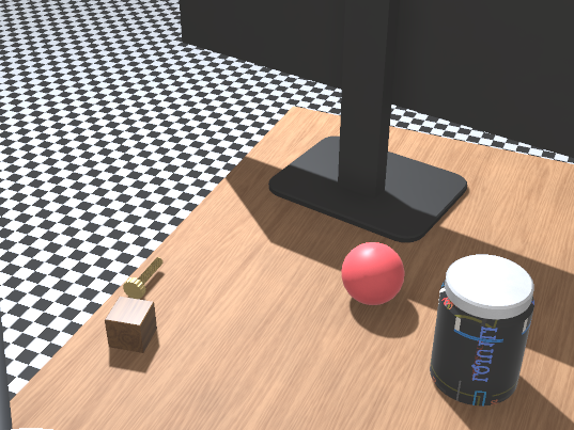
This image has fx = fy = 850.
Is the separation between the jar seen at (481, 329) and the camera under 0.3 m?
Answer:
No
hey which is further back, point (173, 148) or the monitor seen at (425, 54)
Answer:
Point (173, 148)
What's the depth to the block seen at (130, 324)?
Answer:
Around 0.826 m
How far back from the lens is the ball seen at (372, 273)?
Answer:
Around 0.865 m
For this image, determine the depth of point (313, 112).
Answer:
Around 1.271 m
